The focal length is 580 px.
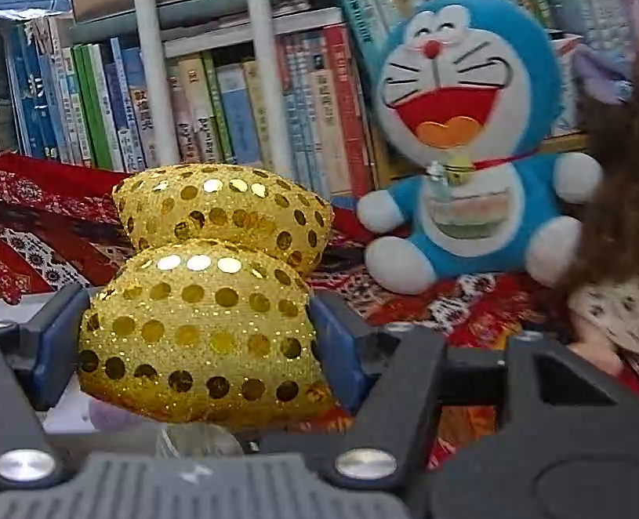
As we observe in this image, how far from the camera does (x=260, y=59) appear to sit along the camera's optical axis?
0.507 m

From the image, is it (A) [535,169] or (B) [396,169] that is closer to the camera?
(A) [535,169]

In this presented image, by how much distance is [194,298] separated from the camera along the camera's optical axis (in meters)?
0.130

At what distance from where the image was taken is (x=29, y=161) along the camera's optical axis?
52.2 cm

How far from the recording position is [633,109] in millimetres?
371

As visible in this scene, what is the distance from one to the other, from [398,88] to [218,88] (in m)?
0.200

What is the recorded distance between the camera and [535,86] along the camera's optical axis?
0.415 meters

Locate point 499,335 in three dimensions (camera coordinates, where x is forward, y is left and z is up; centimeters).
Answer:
(41.9, -13.4, -5.9)

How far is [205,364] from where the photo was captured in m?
0.125

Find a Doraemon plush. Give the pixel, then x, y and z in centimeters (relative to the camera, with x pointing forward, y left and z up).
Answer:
(464, 144), at (45.0, -11.7, 8.7)

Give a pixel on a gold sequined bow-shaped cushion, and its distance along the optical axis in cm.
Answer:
(213,285), 13.2 cm

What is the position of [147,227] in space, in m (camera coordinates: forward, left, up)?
(0.176, 0.053, 0.009)

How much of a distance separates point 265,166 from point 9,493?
574 millimetres

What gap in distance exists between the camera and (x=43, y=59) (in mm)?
504

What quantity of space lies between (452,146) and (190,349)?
0.374 meters

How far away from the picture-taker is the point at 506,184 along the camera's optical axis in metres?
0.447

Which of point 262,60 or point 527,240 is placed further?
point 262,60

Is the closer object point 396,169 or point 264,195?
point 264,195
